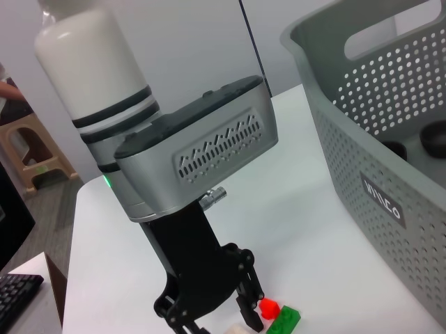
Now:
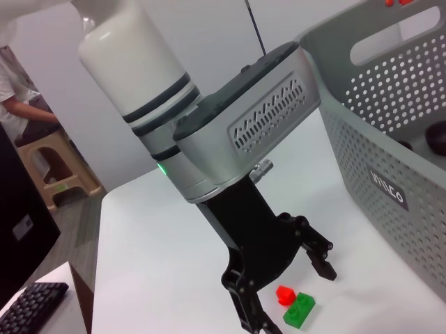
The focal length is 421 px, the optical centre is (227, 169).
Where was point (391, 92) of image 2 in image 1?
[387, 89]
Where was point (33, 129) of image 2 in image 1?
[11, 109]
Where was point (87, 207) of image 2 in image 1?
[67, 190]
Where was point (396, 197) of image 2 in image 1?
[392, 212]
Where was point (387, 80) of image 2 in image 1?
[383, 76]
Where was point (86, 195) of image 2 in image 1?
[66, 177]
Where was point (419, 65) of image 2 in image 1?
[417, 60]
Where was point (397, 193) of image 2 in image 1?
[394, 208]
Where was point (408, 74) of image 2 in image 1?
[404, 70]
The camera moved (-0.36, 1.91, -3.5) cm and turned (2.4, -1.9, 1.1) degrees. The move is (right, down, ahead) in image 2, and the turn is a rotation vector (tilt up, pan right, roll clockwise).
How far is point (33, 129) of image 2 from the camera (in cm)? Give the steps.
Match in image 1: (11, 109)
Lens distortion: small
With the camera's turn undone = (11, 109) rotated by (-2.4, 1.9, -1.1) degrees = (28, 132)
Shift in x = 28 - 33 = -5 px, too small to triangulate
Estimated depth: about 247.5 cm
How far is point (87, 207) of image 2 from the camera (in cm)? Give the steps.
Match in image 1: (67, 190)
Lens distortion: small
With the camera's turn undone = (67, 190) rotated by (-2.4, 1.9, -1.1) degrees = (83, 210)
Shift in x = 83 - 87 = -4 px, too small to triangulate
Estimated depth: about 240.0 cm
